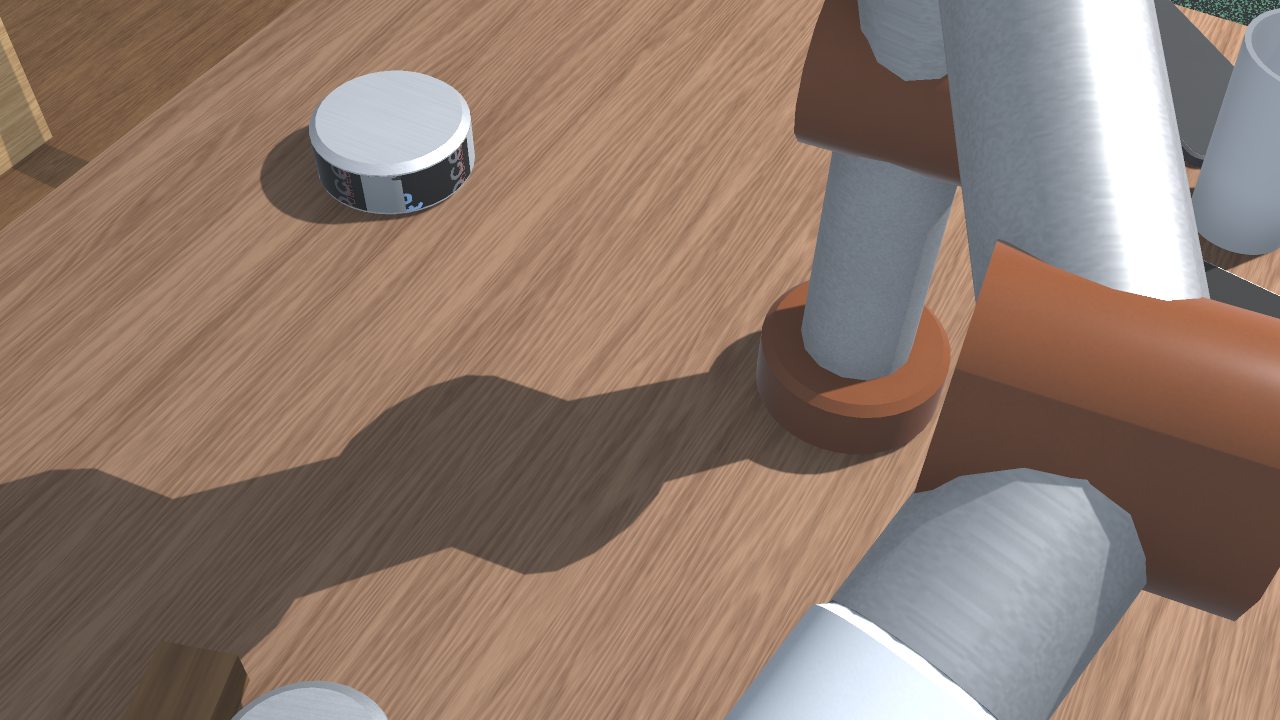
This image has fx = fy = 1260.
Estimate, in the real 3D scene, the distance from the can @ [392, 142] to the surface at [787, 386].
Options: 9.8 inches | 4.8 inches | 6.9 inches | 14.0 inches

9.8 inches

If you stretched a string from the surface at [959, 117] straight to the surface at [642, 484], how long would it be?
Options: 11.4 inches | 32.5 inches | 19.2 inches | 54.9 inches

11.4 inches

I'm trying to figure out if the surface at [1215, 309] or the can @ [392, 142] is closer to the camera. Which?
Options: the surface at [1215, 309] | the can @ [392, 142]

the surface at [1215, 309]

